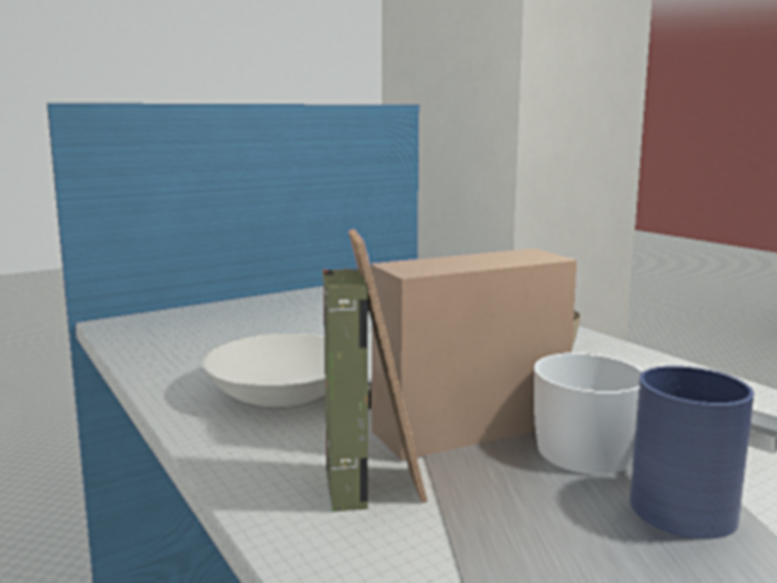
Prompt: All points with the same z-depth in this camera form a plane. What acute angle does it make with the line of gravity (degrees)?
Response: 14

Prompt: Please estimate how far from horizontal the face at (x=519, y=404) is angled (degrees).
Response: 90

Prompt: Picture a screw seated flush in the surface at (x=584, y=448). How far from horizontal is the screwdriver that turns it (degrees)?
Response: 7

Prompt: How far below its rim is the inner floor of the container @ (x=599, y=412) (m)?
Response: 0.082

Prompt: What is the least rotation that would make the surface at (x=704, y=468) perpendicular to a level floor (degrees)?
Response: 0

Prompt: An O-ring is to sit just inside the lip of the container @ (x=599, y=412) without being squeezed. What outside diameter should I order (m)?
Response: 0.101

